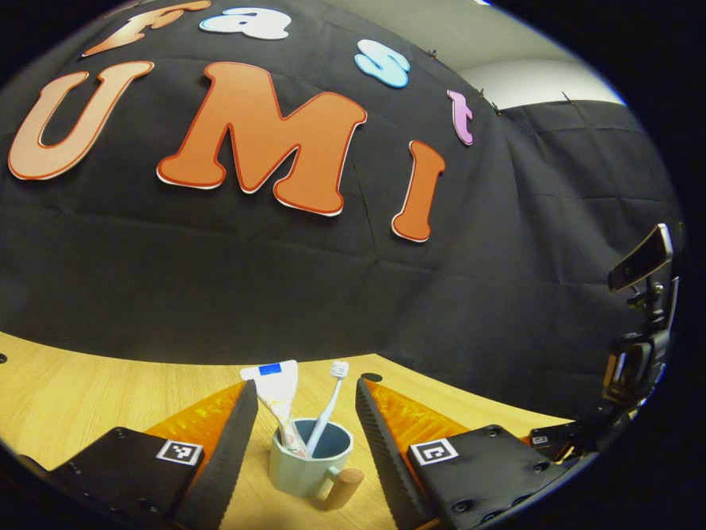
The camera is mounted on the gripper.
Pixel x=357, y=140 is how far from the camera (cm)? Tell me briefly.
About 53.0 cm from the camera.

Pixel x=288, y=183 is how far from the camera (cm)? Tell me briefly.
About 45.7 cm from the camera.

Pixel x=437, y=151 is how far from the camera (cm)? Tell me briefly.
About 72.5 cm from the camera.

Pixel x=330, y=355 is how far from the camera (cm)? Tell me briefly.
About 64.8 cm from the camera.

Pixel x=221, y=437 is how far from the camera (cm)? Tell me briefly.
About 6.8 cm from the camera.

